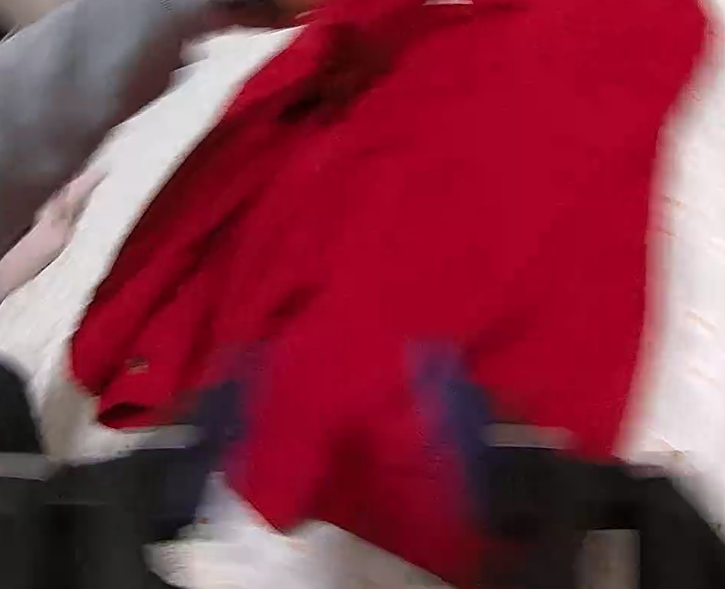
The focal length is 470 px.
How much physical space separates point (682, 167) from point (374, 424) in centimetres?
20.4

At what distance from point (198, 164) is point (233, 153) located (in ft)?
0.117

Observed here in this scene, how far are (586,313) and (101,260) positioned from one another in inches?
19.49

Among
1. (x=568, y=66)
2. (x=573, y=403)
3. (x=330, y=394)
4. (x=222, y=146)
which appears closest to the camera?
(x=573, y=403)

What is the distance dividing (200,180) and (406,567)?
1.012 ft

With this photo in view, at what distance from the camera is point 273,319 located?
25.2 cm

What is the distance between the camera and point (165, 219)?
0.340 meters

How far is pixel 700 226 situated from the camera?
18.3cm

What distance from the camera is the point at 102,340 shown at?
0.931 ft

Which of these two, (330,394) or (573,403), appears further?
(330,394)

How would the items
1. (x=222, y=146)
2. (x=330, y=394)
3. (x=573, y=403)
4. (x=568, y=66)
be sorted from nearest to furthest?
(x=573, y=403)
(x=330, y=394)
(x=568, y=66)
(x=222, y=146)

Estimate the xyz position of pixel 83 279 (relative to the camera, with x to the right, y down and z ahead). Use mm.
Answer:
(-323, -8, 474)

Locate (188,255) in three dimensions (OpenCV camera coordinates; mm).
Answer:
(-120, -25, 306)

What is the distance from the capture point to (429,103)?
296 mm

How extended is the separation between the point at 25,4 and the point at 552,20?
1.785 m

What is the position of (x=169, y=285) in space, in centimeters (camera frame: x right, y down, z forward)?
(-13.1, -0.4, 29.9)

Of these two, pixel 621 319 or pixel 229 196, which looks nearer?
pixel 621 319

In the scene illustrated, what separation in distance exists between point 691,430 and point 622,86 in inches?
8.05

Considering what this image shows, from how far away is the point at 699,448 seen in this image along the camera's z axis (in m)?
0.141

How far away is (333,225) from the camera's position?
26.8cm

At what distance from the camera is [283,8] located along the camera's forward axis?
0.784 feet

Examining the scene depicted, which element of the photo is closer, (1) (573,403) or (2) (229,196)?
(1) (573,403)

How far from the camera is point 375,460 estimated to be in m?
0.190
